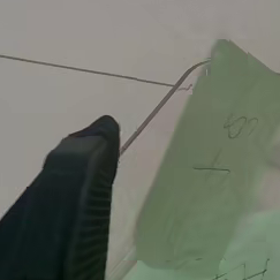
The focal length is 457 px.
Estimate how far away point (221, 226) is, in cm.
17.6
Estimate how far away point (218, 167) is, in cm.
16.9
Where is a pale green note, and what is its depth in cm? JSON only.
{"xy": [220, 152], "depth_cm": 16.9}
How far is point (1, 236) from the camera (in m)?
0.066
